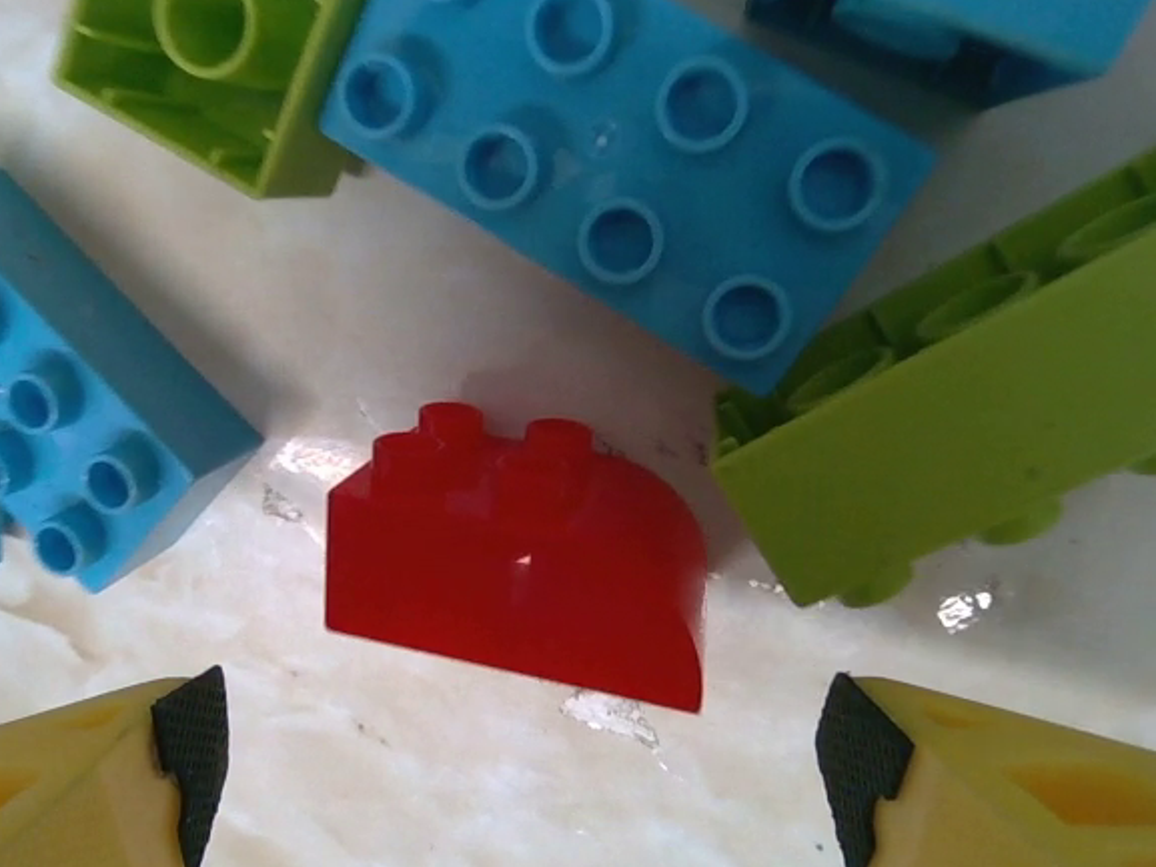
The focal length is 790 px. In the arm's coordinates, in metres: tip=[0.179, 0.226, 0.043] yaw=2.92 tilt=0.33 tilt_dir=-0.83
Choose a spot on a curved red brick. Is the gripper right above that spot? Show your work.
Curved red brick: at (515, 561)
Going straight down, the gripper lands at: (529, 696)
Offset right in the picture ≈ -0.002 m
Offset up in the picture ≈ 0.018 m
Picture right, in the arm's axes = (cos(yaw), sin(yaw)) = (cos(2.92), sin(2.92)) = (-0.976, 0.220)
Picture up, in the arm's axes = (-sin(yaw), cos(yaw)) = (-0.220, -0.976)
Move = offset right · picture right + offset up · picture up = -0.002 · (-0.976, 0.220) + 0.018 · (-0.220, -0.976) = (-0.002, -0.018) m
New position = tip + move = (0.179, 0.226) + (-0.002, -0.018) = (0.177, 0.208) m
Distance to move = √((-0.002)² + (-0.018)²) = 0.018 m
Lined up (within 0.02 m)? 0.018 < 0.02, so yes
